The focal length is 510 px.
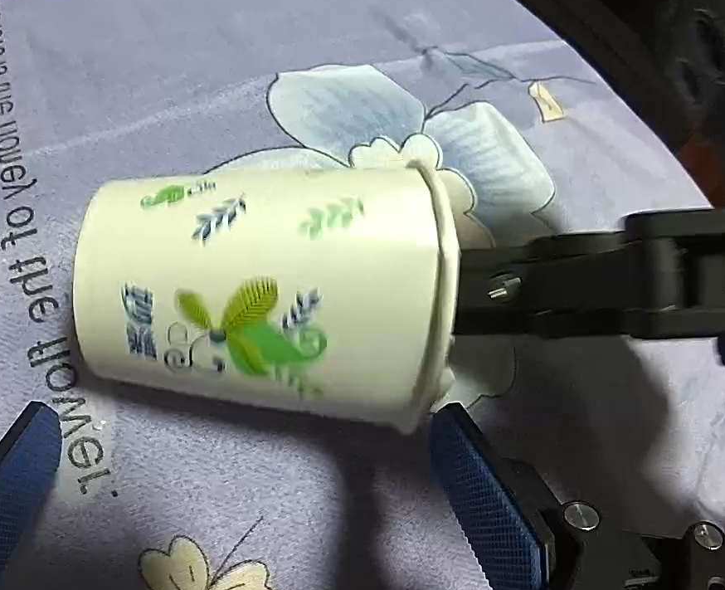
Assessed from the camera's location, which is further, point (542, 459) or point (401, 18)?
point (401, 18)

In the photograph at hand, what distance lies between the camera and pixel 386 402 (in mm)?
109

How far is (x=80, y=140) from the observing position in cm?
16.9

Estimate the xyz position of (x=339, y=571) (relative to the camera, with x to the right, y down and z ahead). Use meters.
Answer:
(-0.003, 0.078, 0.130)

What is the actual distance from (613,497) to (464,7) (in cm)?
30.8

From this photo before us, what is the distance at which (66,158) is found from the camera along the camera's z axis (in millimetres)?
164

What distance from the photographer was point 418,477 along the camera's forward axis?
0.150m

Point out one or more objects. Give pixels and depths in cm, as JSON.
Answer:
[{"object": "paper cup", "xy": [258, 301], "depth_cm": 10.1}]

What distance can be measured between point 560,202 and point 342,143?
0.362ft

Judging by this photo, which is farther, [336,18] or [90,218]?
[336,18]

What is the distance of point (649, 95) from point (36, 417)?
31.42 inches

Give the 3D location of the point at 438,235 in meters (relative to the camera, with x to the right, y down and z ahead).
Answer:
(0.016, -0.012, 0.103)

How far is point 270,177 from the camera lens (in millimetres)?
112

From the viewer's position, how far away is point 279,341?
10.2 centimetres

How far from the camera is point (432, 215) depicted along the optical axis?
0.104 meters

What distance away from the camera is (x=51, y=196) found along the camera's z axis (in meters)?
0.154
